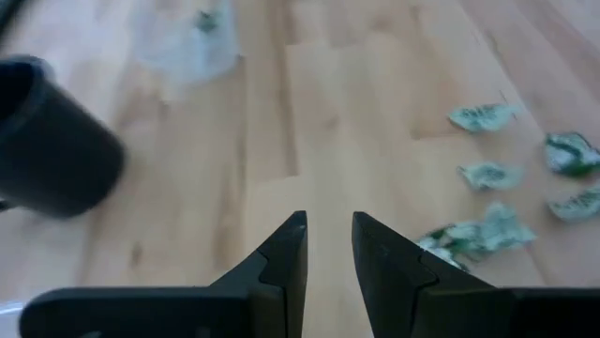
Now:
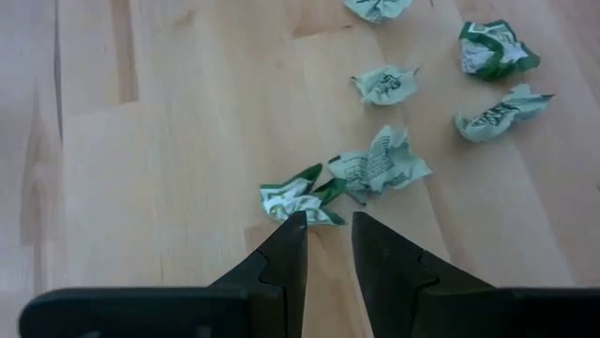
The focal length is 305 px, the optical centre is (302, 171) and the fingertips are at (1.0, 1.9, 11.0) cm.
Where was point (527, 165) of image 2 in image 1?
out of view
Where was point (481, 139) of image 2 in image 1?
[573, 219]
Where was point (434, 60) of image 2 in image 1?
[523, 160]
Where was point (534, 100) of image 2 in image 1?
out of view
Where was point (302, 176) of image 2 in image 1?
[431, 235]
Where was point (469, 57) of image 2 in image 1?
[554, 159]
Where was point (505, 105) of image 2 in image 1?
[591, 195]
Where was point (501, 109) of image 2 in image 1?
[587, 198]
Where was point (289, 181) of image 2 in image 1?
[421, 239]
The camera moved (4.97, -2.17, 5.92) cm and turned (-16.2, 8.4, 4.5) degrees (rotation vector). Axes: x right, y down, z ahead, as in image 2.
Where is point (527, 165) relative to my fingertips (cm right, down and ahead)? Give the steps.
Match in image 1: out of view, so can't triangulate
Estimated depth ≈ 13.8 cm
Right of the camera = (x - centre x) * depth / focal length = (527 - 302) * 13.8 / 305 = 10.2 cm
Down from the camera = (y - centre y) * depth / focal length = (165 - 171) * 13.8 / 305 = -0.3 cm
From the fingertips = (right, down, depth) - fingertips = (10.2, -0.3, 13.8) - (1.0, 1.9, 11.0) = (9.2, -2.2, 2.8) cm
Would closing now pinch that exact spot? no
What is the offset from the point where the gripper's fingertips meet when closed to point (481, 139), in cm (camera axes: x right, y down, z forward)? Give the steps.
Match in image 1: (573, 219)
Lens distortion: small
With the camera's turn undone = (573, 219) rotated by (16.2, -8.4, -4.5) degrees = (502, 114)
Shift in y = 114 - 139 = -25 px
Pixels from centre = 114 - 171 = -57 px
Depth = (focal length * move down - pixels from centre * move ahead) / shift = (305 * (-2.17) - (-57) * 5.92) / (-25) = (-661.85 - (-337.44)) / (-25) = -324.41 / (-25) = 13.0 cm
Right of the camera = (x - centre x) * depth / focal length = (481 - 302) * 13.0 / 305 = 7.6 cm
Down from the camera = (y - centre y) * depth / focal length = (139 - 171) * 13.0 / 305 = -1.4 cm
From the fingertips = (right, down, depth) - fingertips = (7.6, -1.4, 13.0) - (1.0, 1.9, 11.0) = (6.6, -3.3, 2.0) cm
Would closing now pinch that exact spot? no
